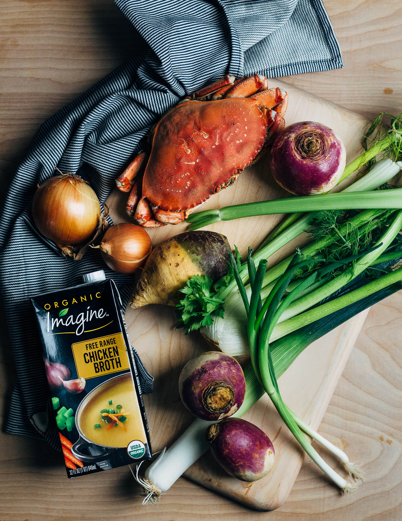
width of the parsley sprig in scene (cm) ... 5.1
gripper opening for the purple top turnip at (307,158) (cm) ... 8.3
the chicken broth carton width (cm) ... 9.0
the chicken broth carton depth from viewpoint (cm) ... 47.0
